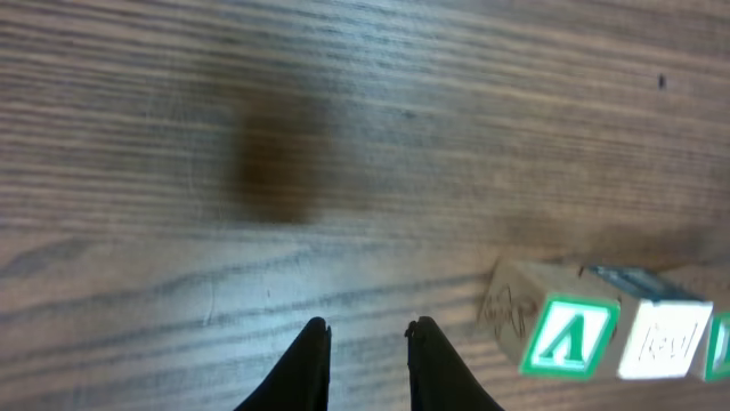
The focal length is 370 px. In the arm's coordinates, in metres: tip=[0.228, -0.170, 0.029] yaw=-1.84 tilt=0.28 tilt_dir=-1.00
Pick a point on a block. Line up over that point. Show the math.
Block: pixel (700, 279)
Going straight down, the gripper lands at: (343, 272)
Error right in the picture ≈ 0.163 m
Error up in the picture ≈ -0.014 m
Picture right, in the arm's axes = (cos(yaw), sin(yaw)) = (cos(-1.84), sin(-1.84)) = (-0.266, -0.964)
Picture up, in the arm's axes = (-sin(yaw), cos(yaw)) = (0.964, -0.266)
Move = error right × picture right + error up × picture up = 0.163 × (-0.266, -0.964) + (-0.014) × (0.964, -0.266) = (-0.057, -0.153) m
Goal = tip + move = (0.228, -0.170) + (-0.057, -0.153) = (0.171, -0.323) m
Distance to move = √((-0.057)² + (-0.153)²) = 0.163 m
Already lined up (within 0.02 m)? 0.163 ≥ 0.02, so no
